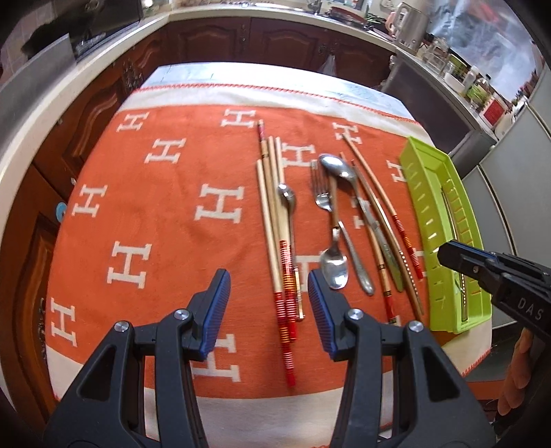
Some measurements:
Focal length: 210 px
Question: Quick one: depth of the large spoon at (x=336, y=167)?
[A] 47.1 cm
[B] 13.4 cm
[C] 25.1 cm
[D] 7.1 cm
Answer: C

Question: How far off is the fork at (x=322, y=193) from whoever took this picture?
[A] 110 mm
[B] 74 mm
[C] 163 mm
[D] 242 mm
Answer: D

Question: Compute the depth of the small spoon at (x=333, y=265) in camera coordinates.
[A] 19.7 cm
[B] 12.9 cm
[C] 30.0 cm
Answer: A

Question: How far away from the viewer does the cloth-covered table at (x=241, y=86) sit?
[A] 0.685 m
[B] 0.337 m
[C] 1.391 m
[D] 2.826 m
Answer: B

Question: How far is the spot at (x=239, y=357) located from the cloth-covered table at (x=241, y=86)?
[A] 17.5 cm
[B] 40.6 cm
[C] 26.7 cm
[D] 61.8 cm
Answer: B

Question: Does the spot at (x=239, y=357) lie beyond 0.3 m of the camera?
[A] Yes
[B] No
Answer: B

